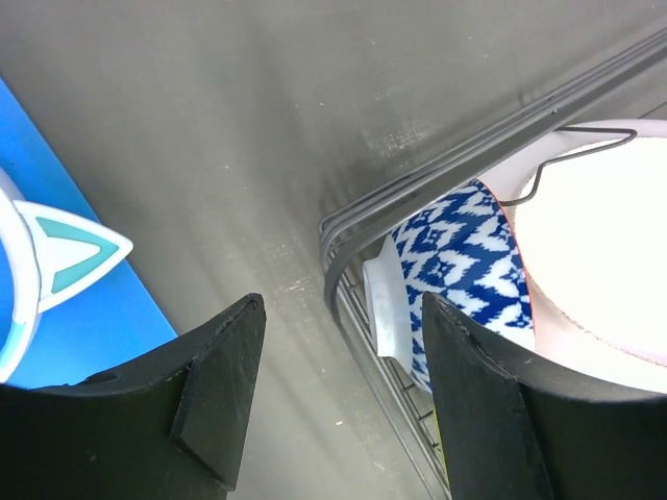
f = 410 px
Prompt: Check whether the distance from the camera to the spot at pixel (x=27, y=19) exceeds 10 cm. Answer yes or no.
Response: yes

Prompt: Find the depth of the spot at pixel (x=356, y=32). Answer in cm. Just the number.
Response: 22.6

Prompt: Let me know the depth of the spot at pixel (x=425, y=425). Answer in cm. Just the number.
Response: 33.0

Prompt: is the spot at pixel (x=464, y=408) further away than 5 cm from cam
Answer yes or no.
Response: yes

